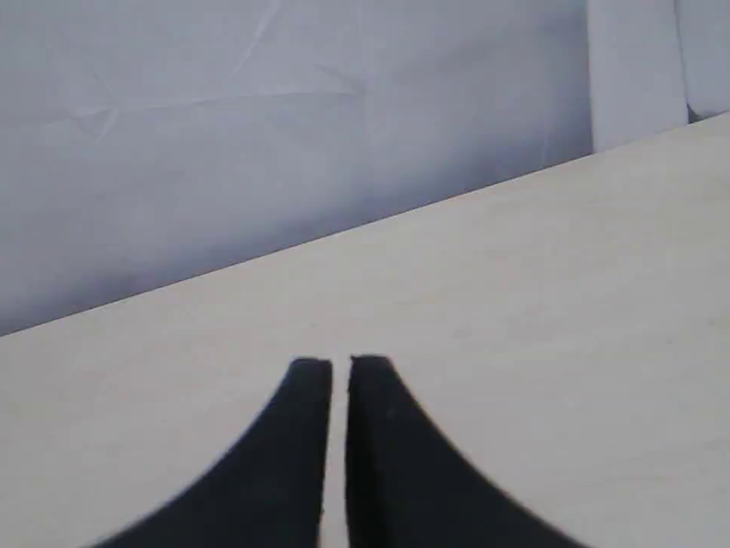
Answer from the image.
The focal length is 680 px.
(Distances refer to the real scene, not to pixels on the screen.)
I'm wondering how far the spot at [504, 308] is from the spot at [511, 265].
Estimated: 6.2 cm.
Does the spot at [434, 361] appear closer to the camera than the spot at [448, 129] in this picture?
yep
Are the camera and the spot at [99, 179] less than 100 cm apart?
yep
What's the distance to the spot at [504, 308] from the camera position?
Around 50.1 cm.
